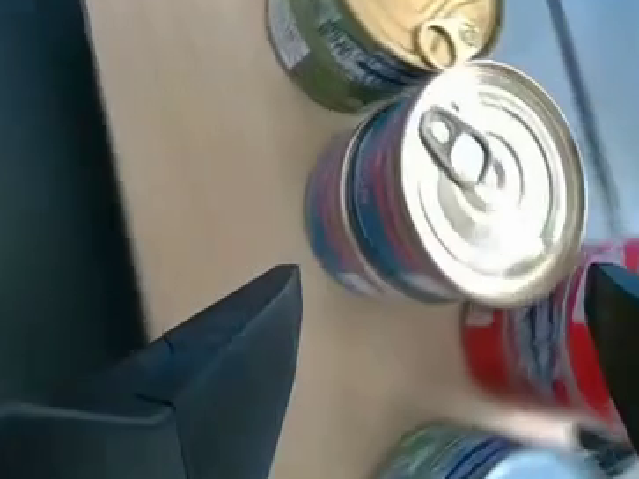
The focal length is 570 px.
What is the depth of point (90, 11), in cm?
21.7
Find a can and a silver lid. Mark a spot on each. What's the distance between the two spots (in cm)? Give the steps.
Can: pixel (384, 0), depth ~ 21.4 cm
Silver lid: pixel (490, 162), depth ~ 20.7 cm
Difference in the image plane ~ 7.2 cm
Depth difference = 21.4 - 20.7 = 0.7 cm
Distance = sqrt(difference in the image plane**2 + depth difference**2) = sqrt(7.2**2 + 0.7**2) = 7.2 cm
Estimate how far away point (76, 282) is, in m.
0.20
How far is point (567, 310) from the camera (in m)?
0.23
